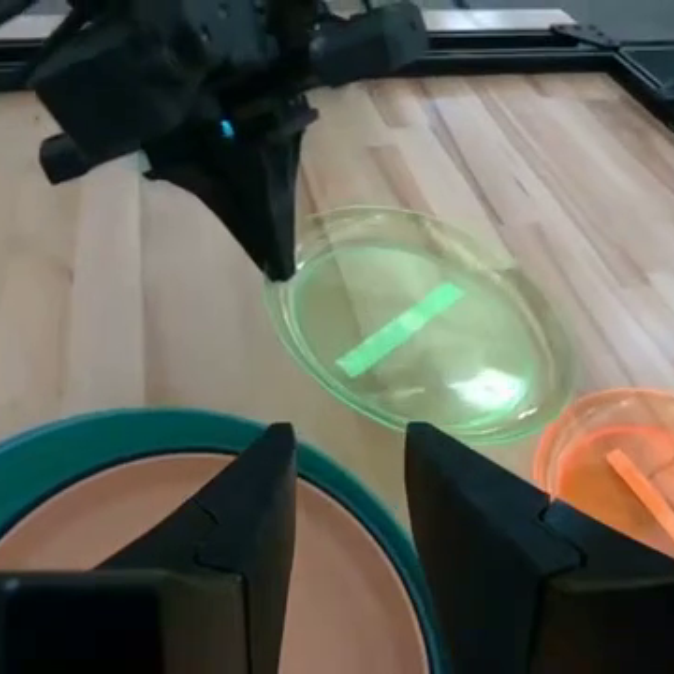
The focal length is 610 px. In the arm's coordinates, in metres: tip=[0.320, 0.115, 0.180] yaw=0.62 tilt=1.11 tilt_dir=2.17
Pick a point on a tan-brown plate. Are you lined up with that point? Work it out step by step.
Tan-brown plate: pixel (103, 512)
Going straight down, the gripper lands: below the image
Offset right in the image ≈ -0.092 m
Offset up in the image ≈ 0.066 m
Image right, in the arm's axes = (cos(yaw), sin(yaw)) = (cos(0.62), sin(0.62)) = (0.814, 0.581)
Image up, in the arm's axes = (-sin(yaw), cos(yaw)) = (-0.581, 0.814)
Move = offset right · image right + offset up · image up = -0.092 · (0.814, 0.581) + 0.066 · (-0.581, 0.814) = (-0.113, 0.000) m
Target = tip + move = (0.320, 0.115) + (-0.113, 0.000) = (0.207, 0.115) m
Length of the move = √((-0.113)² + 0.000²) = 0.113 m
Lined up (within 0.02 m)? 0.113 ≥ 0.02, so no
